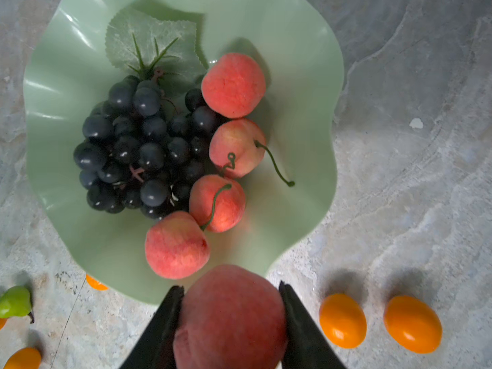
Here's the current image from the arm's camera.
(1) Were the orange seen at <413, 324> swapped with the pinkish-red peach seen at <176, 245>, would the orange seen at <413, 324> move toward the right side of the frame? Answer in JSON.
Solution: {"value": "no"}
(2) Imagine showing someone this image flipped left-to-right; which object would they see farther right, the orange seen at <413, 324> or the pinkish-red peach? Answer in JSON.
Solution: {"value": "the pinkish-red peach"}
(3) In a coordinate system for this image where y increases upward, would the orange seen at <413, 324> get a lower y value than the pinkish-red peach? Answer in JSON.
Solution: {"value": "yes"}
